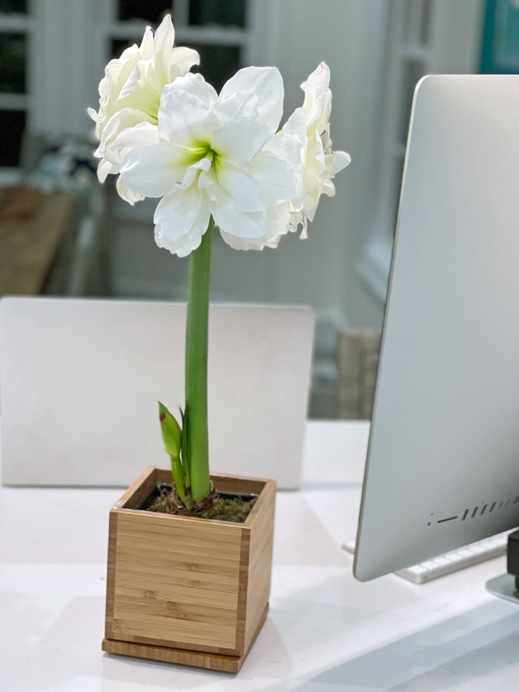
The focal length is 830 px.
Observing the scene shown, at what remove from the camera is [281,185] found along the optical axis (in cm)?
64

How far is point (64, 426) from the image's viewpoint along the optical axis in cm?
109

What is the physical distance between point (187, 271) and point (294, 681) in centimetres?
368

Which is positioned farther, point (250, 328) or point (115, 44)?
point (115, 44)

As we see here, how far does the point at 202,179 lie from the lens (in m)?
0.63

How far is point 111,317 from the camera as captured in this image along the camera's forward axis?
1.06 metres

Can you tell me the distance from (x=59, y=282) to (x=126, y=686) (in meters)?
3.22

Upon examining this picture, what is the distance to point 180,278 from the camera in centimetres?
448

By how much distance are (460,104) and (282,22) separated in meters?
3.71

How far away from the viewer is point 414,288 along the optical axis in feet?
2.18

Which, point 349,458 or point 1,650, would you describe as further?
point 349,458

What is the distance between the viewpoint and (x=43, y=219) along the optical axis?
3664 mm

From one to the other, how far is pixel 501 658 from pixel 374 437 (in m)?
0.28

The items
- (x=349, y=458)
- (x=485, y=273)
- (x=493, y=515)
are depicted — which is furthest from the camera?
(x=349, y=458)

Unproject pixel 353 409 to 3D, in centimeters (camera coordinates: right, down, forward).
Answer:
(23, 15, 202)

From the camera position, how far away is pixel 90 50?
4.20 meters

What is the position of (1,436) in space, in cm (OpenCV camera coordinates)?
(-34, 12, 109)

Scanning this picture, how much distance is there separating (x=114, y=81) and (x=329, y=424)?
868 millimetres

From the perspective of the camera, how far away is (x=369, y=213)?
401cm

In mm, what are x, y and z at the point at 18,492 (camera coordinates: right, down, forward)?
(-318, 193, 1103)

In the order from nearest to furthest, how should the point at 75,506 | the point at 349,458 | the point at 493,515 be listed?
the point at 493,515, the point at 75,506, the point at 349,458

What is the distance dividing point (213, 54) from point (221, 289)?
1199 millimetres

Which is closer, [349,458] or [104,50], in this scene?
[349,458]
